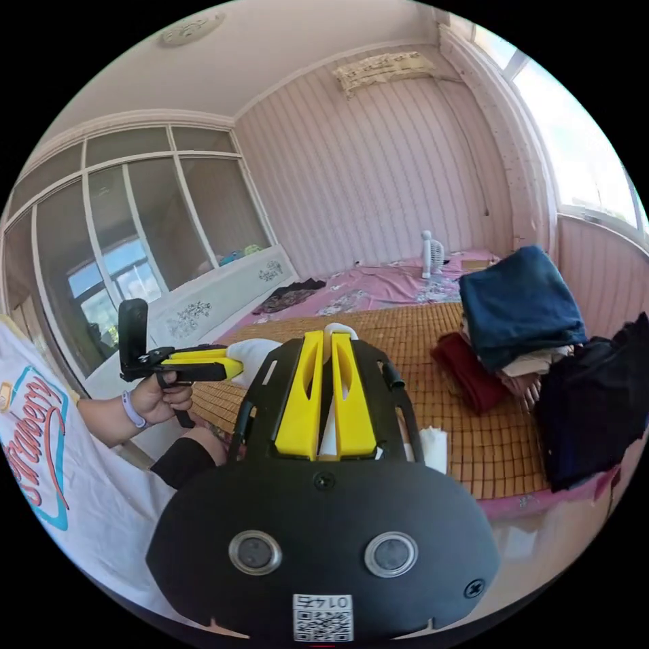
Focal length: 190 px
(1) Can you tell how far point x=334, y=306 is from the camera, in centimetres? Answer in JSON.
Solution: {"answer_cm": 132.2}
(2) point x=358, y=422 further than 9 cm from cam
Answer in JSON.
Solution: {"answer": false}
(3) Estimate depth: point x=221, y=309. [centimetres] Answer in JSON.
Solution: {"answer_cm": 157.6}
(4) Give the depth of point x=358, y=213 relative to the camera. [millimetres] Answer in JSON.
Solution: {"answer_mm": 1862}
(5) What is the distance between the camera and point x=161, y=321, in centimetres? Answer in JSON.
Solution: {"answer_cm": 113.6}
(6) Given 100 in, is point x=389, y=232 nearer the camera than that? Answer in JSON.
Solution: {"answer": true}
